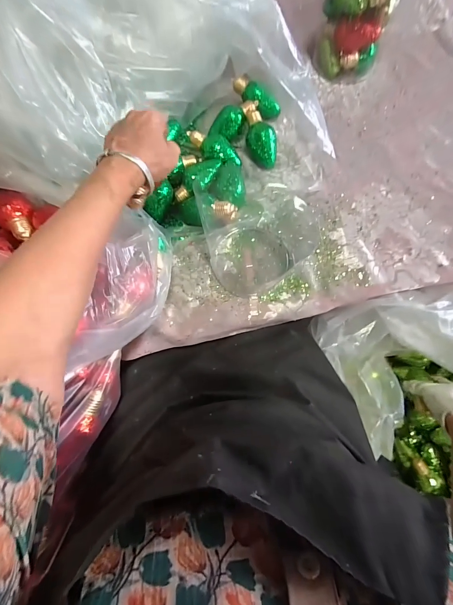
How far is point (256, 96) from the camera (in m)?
0.505
